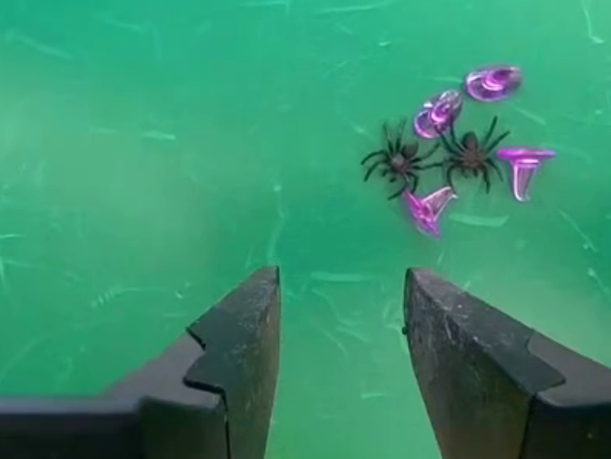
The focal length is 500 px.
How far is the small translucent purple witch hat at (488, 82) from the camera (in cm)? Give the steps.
Real size ≈ 2.3 cm
Edge pixels: (465, 82), (521, 82)
Size in pixels = 521 - 465 = 56 px
Distance = focal length × real size / size in pixels = 500 × 2.3 / 56 = 20.5 cm
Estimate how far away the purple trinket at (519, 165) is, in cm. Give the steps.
Real size ≈ 1.8 cm
Edge pixels: (498, 153), (534, 174)
Size in pixels = √((534 - 498)² + (174 - 153)²) = 42 px
Distance = focal length × real size / size in pixels = 500 × 1.8 / 42 = 21.4 cm
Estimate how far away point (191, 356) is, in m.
0.067
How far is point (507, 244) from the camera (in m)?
0.213
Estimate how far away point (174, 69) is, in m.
0.218
